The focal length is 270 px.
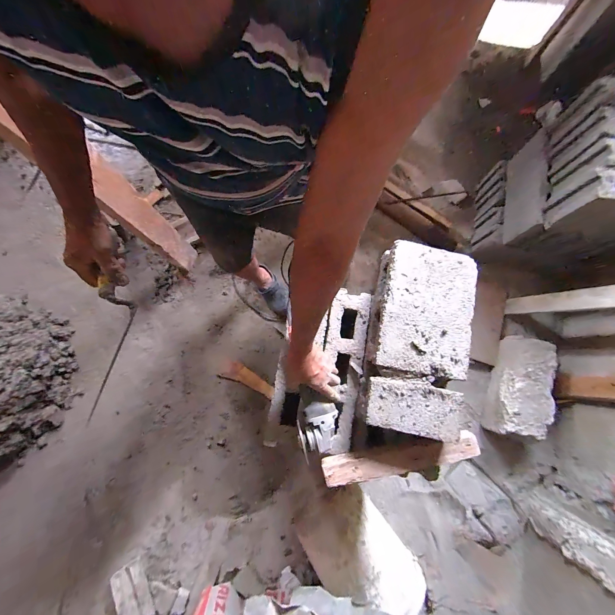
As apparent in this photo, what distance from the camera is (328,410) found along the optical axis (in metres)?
0.577

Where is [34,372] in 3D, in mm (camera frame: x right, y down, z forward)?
(-1113, 267, 1119)

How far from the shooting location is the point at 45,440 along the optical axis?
112.4 centimetres

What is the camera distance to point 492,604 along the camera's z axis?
40.40 inches

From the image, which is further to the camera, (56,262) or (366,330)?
(56,262)

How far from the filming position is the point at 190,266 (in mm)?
1277

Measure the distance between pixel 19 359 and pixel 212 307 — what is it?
30.09 inches

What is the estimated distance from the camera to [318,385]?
0.564 m

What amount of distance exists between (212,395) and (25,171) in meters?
1.536

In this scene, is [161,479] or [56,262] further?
[56,262]

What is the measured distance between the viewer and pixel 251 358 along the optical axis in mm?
1220

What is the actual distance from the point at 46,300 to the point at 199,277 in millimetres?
728

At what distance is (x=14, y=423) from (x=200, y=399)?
0.697 meters

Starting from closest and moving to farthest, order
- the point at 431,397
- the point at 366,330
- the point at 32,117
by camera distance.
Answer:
1. the point at 32,117
2. the point at 431,397
3. the point at 366,330

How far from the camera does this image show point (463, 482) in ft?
3.686

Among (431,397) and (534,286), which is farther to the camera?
(534,286)

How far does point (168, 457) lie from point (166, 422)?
140 millimetres

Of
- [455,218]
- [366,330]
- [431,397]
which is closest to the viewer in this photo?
[431,397]

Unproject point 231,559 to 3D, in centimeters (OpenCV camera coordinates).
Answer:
(-29.4, 98.3, 107.0)

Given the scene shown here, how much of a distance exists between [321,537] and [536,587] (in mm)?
810

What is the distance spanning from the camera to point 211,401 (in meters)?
1.185

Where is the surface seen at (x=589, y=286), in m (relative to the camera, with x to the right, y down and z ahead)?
(0.972, -0.073, 0.945)

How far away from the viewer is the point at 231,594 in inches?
39.13
